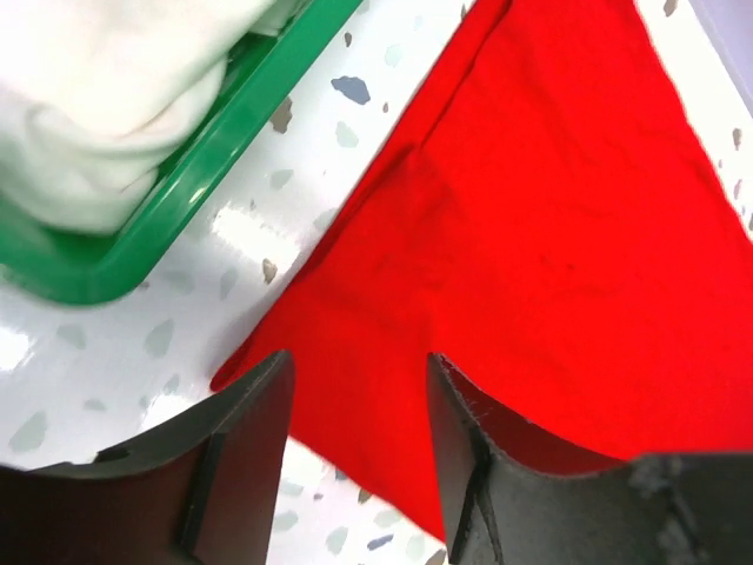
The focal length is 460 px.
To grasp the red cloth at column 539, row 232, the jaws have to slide right.
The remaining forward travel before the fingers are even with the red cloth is 13 cm.
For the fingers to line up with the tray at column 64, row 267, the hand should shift 8 cm to the left.
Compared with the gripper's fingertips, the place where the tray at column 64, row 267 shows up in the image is higher.
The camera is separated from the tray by 12 cm.
